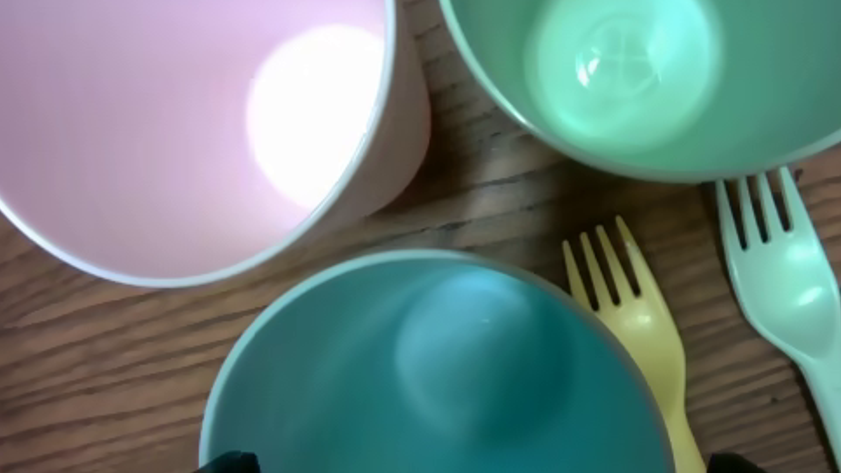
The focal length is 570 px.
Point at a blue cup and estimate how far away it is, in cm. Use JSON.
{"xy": [442, 430], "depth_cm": 16.2}
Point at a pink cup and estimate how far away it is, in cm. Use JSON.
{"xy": [156, 109], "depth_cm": 12.6}
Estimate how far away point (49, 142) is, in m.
0.100
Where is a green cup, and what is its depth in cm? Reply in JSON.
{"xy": [707, 54], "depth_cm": 15.5}
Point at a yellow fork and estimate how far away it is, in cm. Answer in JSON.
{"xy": [649, 330], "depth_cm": 16.1}
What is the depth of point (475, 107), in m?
0.164
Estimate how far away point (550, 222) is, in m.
0.165
